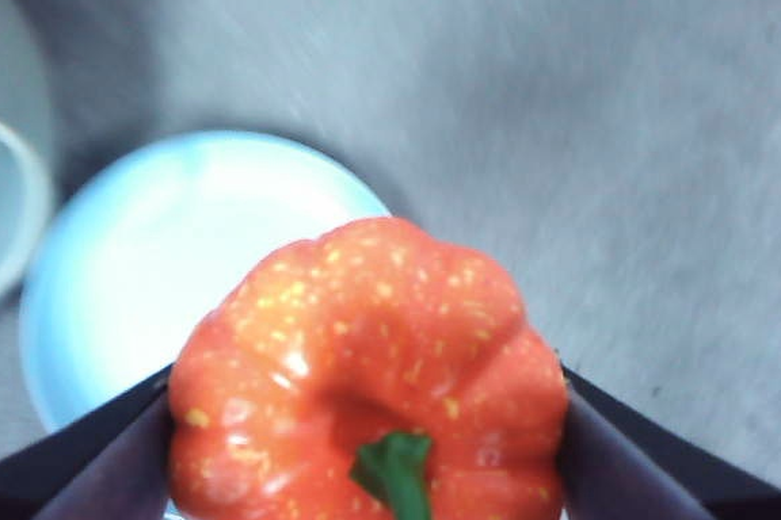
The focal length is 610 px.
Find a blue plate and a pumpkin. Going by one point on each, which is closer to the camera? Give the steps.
Blue plate: at (181, 272), depth ~ 33.4 cm
Pumpkin: at (370, 402), depth ~ 10.3 cm
Comparison: 10.3 < 33.4
Closer: pumpkin
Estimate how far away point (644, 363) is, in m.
0.38
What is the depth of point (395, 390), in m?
0.10
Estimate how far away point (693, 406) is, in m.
0.38
